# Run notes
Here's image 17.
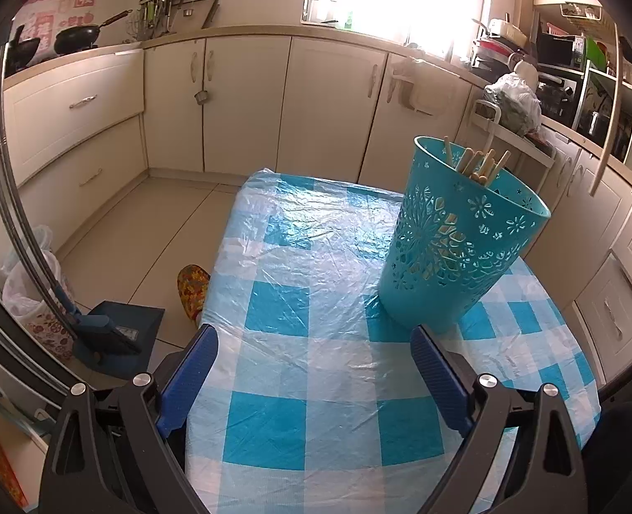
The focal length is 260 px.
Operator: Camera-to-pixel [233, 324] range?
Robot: approx. 0.207 m
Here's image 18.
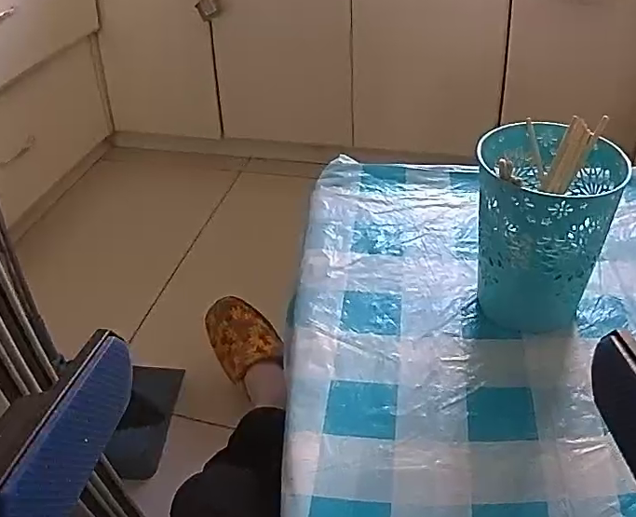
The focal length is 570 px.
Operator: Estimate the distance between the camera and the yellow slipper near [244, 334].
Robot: approx. 0.973 m
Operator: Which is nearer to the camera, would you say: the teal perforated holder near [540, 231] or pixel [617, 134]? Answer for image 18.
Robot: the teal perforated holder near [540, 231]
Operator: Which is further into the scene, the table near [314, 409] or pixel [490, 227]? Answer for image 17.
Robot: the table near [314, 409]
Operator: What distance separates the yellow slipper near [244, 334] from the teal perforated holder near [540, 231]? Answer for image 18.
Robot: approx. 0.643 m
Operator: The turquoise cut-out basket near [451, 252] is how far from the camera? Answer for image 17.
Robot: approx. 0.164 m
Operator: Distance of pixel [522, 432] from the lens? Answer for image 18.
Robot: approx. 0.418 m
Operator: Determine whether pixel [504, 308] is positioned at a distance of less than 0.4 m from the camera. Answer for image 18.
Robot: no
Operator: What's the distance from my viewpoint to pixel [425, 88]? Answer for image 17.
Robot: approx. 0.678 m
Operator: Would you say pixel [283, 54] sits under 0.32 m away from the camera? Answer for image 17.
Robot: no
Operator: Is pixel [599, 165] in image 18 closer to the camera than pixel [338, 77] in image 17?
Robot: yes
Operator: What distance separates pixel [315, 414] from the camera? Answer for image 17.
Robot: approx. 0.163 m
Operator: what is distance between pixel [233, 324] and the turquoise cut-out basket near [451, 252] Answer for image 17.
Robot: approx. 0.183 m
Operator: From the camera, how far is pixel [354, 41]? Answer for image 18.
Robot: approx. 1.296 m
